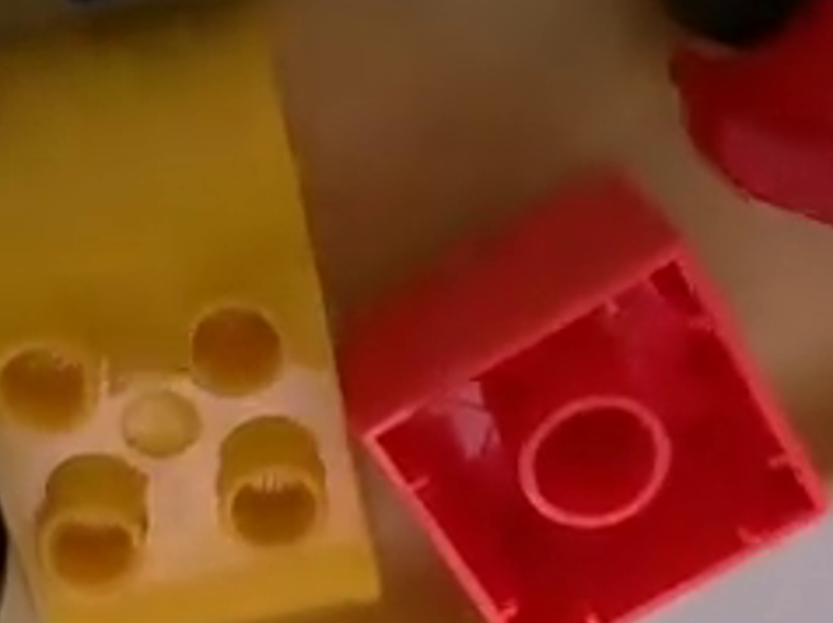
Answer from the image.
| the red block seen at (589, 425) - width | 0.03 m. |
